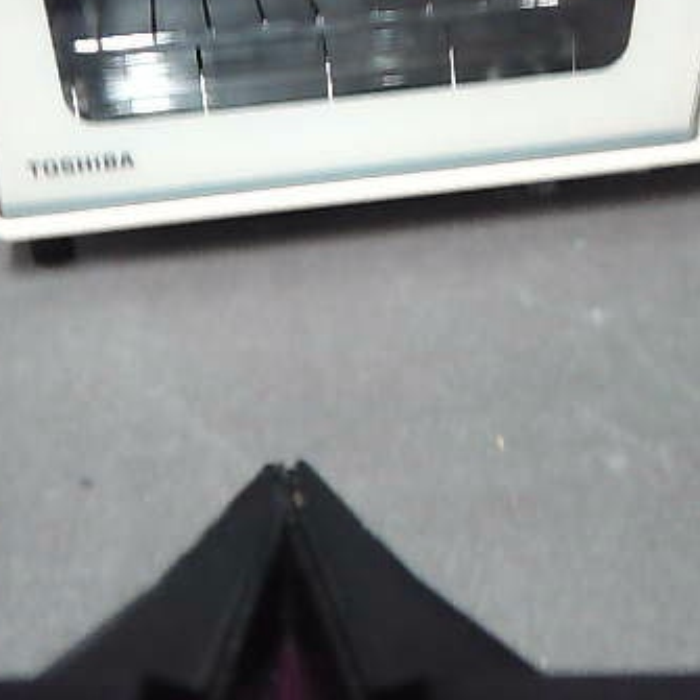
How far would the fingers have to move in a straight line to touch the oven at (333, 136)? approx 28.2 centimeters
